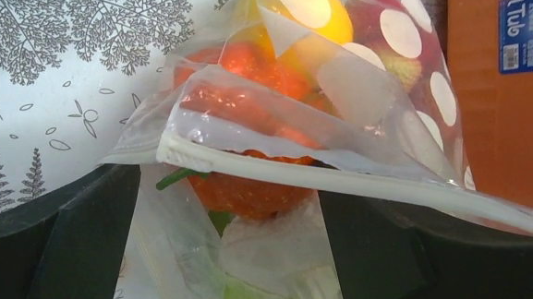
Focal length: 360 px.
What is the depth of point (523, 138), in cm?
26.4
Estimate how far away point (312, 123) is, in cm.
11.4
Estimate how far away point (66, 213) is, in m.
0.086
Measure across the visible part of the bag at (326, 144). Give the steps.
Real size ≈ 18.6 cm
Opposite edges: (141, 242), (449, 80)
Apparent size = √((449 − 141)² + (242 − 80)²) = 348 px
